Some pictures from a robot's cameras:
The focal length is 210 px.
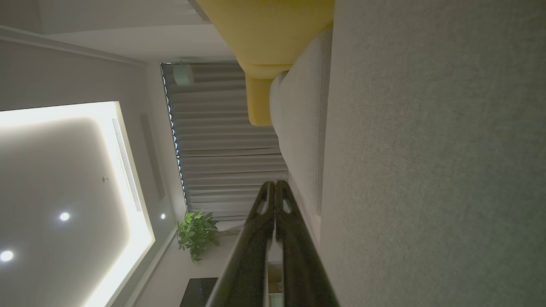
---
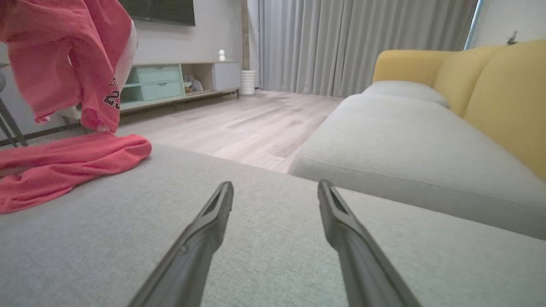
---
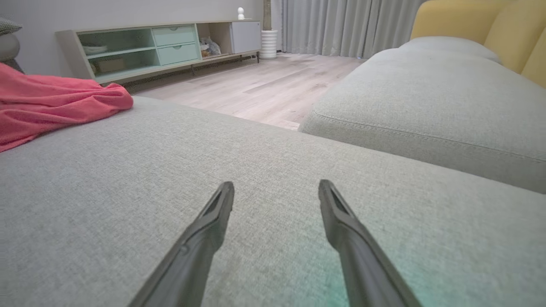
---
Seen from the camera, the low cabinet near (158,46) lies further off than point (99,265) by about 1.7 m.
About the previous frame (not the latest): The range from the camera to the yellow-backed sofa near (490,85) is 0.9 m.
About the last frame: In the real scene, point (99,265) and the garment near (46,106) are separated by 0.3 m, point to point.
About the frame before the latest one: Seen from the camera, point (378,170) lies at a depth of 0.4 m.
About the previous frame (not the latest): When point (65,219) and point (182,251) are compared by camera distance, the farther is point (65,219).
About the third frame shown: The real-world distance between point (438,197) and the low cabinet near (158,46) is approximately 2.2 m.
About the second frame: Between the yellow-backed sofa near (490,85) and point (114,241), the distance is 1.4 m.
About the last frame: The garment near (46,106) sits 0.3 m from the camera.
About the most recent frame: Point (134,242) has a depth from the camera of 0.1 m.
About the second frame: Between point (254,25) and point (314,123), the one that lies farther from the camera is point (254,25).
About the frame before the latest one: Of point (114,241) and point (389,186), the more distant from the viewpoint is point (389,186).
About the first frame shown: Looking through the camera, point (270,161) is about 3.9 m away.
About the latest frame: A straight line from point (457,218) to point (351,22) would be 3.6 m long.
